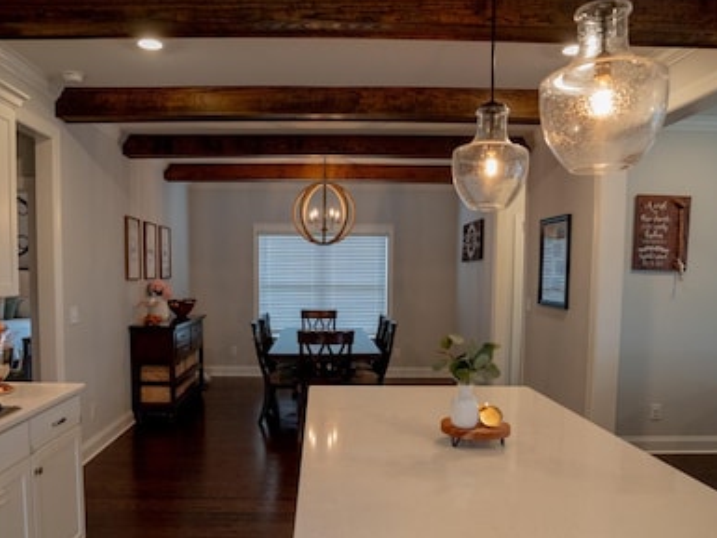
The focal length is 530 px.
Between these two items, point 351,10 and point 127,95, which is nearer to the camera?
point 351,10

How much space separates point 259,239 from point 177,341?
8.54 feet

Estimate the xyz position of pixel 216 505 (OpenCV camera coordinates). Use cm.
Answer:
(-86, 143, 306)

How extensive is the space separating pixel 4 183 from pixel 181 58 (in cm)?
124

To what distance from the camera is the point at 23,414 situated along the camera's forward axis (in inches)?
75.9

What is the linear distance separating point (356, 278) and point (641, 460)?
227 inches

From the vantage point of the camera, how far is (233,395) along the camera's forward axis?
5.94 metres

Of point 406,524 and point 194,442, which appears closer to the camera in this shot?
point 406,524

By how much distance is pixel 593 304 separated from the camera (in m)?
3.69

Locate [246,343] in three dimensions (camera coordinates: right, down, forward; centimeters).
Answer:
(-155, 103, 718)

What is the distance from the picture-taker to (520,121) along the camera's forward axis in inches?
152

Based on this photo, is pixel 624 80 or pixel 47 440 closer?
pixel 624 80

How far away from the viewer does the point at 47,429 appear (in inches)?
83.5

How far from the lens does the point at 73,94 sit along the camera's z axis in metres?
3.55

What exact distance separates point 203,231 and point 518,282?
4091 mm

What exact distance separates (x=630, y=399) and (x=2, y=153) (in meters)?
4.37

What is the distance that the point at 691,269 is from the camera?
4.20 m

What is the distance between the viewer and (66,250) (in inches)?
139

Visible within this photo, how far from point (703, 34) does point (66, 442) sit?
3.33m

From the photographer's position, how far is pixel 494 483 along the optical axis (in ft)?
4.80

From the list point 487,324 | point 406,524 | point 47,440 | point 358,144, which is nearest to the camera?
point 406,524

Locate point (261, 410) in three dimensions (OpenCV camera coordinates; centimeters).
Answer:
(-97, 141, 515)

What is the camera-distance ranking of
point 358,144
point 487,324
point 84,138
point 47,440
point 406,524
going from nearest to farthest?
point 406,524
point 47,440
point 84,138
point 358,144
point 487,324
